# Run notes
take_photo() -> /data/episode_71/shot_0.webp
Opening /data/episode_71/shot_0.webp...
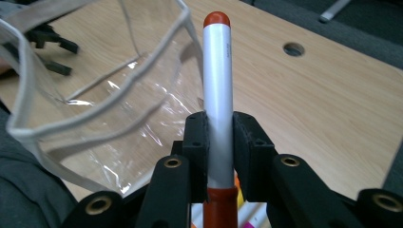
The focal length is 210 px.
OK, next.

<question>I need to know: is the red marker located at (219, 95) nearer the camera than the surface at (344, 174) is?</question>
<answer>Yes</answer>
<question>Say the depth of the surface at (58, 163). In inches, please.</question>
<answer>About 7.4 inches</answer>
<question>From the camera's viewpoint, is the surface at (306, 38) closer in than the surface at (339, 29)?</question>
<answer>Yes</answer>
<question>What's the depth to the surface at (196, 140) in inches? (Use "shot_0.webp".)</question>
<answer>About 3.2 inches</answer>
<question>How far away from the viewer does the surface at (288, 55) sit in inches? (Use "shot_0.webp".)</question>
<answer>About 18.5 inches</answer>
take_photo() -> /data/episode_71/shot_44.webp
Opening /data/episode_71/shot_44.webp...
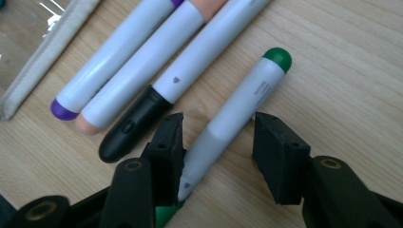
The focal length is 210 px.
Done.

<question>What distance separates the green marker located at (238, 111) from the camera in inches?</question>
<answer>About 3.9 inches</answer>
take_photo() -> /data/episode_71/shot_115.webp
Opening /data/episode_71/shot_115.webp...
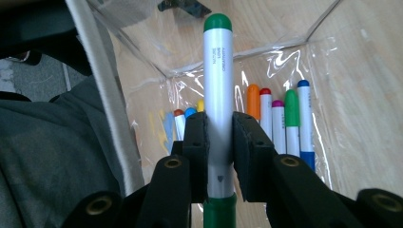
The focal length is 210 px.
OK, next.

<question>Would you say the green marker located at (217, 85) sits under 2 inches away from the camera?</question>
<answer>No</answer>
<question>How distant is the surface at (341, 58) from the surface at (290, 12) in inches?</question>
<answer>About 3.6 inches</answer>
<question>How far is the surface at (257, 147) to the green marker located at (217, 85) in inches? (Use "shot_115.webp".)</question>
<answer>About 1.7 inches</answer>
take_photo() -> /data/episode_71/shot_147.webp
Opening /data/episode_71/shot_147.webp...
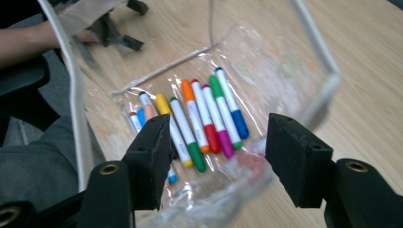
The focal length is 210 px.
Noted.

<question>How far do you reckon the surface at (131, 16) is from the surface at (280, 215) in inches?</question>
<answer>About 18.5 inches</answer>
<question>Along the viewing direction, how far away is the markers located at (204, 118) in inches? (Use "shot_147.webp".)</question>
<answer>About 13.0 inches</answer>
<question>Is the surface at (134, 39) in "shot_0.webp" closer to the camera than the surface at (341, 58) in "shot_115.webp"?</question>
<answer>No</answer>
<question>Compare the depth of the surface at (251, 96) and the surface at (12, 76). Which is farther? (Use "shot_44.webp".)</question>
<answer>The surface at (12, 76)</answer>
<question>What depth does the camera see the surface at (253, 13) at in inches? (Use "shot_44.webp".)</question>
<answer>About 4.1 inches</answer>
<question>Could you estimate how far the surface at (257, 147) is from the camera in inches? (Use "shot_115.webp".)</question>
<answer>About 2.9 inches</answer>
